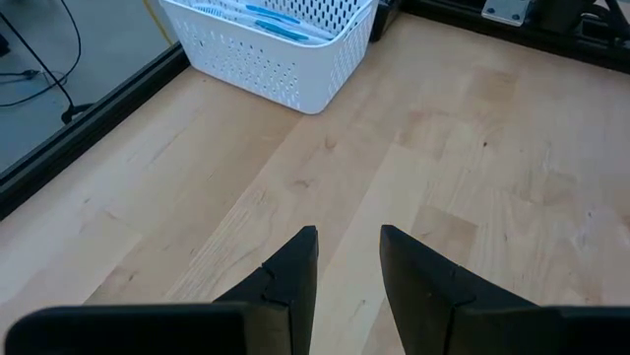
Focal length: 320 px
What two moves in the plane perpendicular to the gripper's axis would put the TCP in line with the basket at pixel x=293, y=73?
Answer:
Left: 3.2 cm, up: 4.8 cm.
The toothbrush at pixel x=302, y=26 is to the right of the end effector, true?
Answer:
No.
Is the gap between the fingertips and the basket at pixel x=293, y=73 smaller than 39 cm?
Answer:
Yes.
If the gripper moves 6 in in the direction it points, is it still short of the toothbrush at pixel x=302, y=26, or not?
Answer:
Yes.
